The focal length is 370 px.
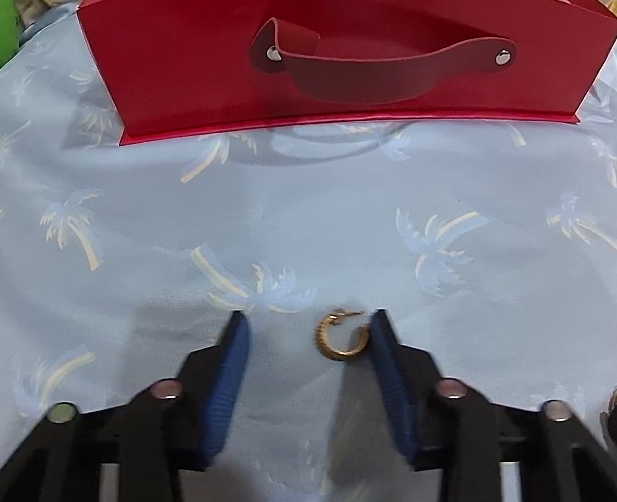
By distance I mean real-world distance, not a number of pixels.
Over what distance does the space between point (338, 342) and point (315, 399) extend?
22 millimetres

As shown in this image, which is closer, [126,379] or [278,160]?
[126,379]

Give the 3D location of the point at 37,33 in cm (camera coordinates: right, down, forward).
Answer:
(-38.5, -29.7, 34.3)

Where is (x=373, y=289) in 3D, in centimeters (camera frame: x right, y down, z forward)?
(2.5, 1.5, 14.0)

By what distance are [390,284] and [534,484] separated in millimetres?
95

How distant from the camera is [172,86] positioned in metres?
0.17

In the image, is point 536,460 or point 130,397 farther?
point 130,397

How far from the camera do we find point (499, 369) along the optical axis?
11.9cm

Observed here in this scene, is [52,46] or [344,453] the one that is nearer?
[344,453]

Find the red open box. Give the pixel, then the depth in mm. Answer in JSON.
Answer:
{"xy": [342, 33], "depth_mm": 156}

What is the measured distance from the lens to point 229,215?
6.35 inches

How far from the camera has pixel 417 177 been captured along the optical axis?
176 millimetres

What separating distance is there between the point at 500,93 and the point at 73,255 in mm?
261

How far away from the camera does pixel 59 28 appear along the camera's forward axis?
294 millimetres

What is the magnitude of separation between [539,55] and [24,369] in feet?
1.04

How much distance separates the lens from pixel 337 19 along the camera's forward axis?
0.15 m

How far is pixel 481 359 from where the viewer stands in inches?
4.78

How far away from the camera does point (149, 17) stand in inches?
5.31
